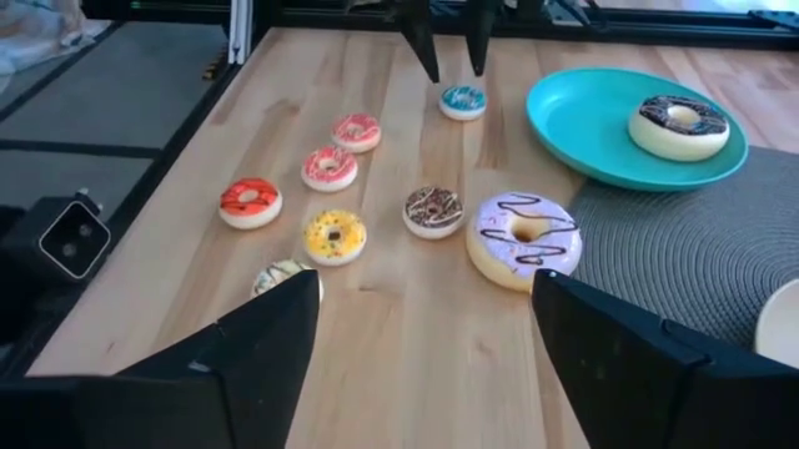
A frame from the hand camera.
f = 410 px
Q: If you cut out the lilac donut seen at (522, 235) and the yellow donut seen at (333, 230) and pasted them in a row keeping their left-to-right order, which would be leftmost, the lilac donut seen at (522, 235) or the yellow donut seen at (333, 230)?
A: the yellow donut
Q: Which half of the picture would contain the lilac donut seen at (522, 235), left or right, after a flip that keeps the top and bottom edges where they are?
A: left
